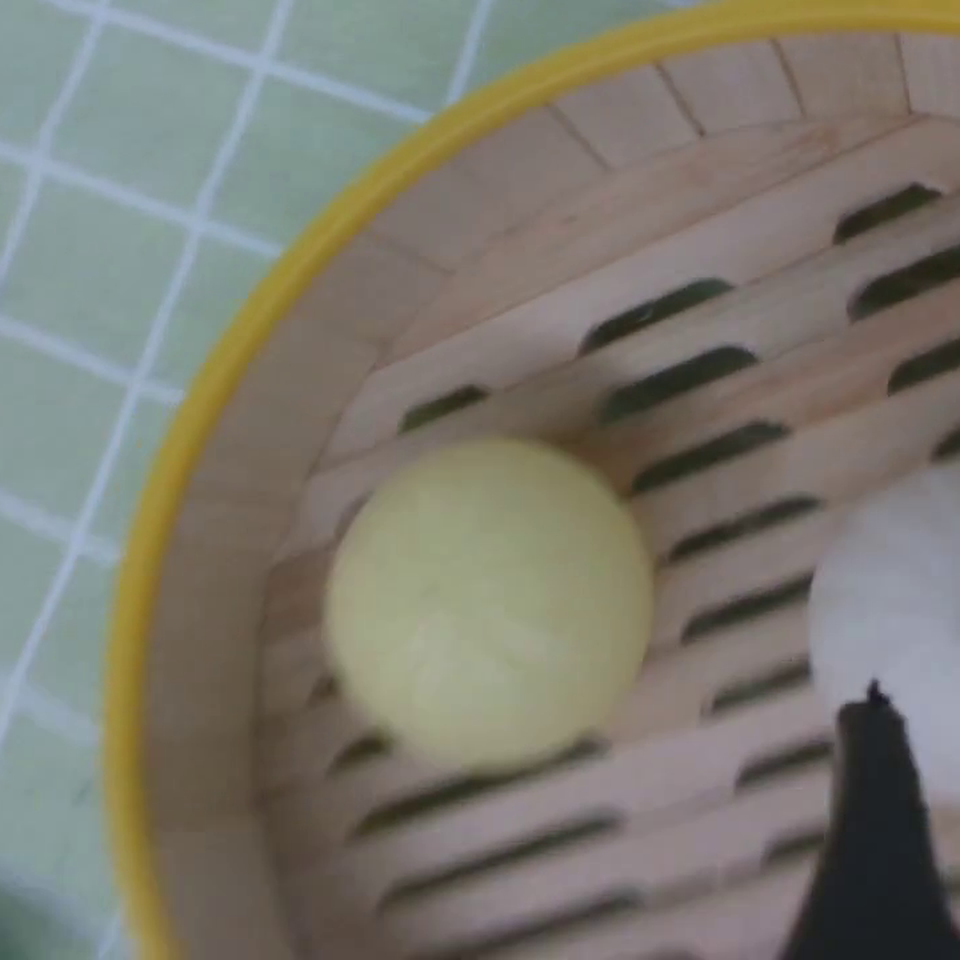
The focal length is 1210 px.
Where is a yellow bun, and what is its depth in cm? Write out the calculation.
Location: (492, 578)
Endpoints: (376, 719), (609, 486)
Apparent size = √((609 - 376)² + (719 - 486)²) = 330 px
True size ≈ 5.2 cm
Distance = focal length × true size / apparent size = 1210 × 5.2 / 330 = 19.1 cm
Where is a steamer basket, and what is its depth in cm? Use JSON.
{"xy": [812, 244], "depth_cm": 20.7}
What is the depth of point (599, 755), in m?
0.214
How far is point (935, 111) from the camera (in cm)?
19.6
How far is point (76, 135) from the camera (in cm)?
30.3
